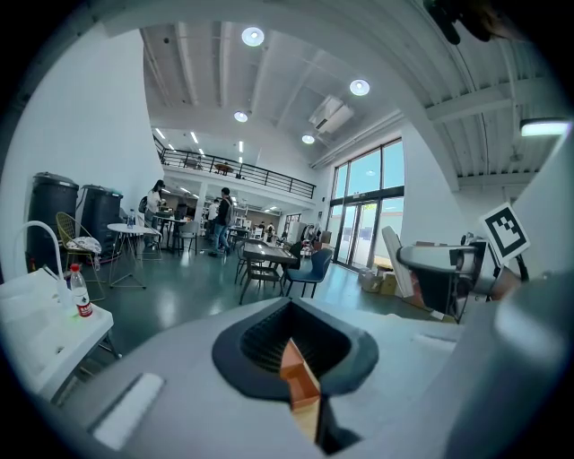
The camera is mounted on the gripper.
Operator: Between the spot at pixel (x=312, y=141) and the spot at pixel (x=326, y=293), what's closest to the camera?
Robot: the spot at pixel (x=326, y=293)
Operator: camera to the spot at pixel (x=341, y=242) distance pls
Robot: roughly 505cm
Operator: Distance of the spot at pixel (x=385, y=203) relative to the spot at pixel (x=399, y=219)?
Robot: roughly 69cm
Operator: Is the gap between the camera and the spot at pixel (x=399, y=219) smaller than 200cm? Yes or no?
Robot: no
Operator: Could you estimate how far the spot at pixel (x=385, y=203) is from the camera?
Robot: roughly 356cm
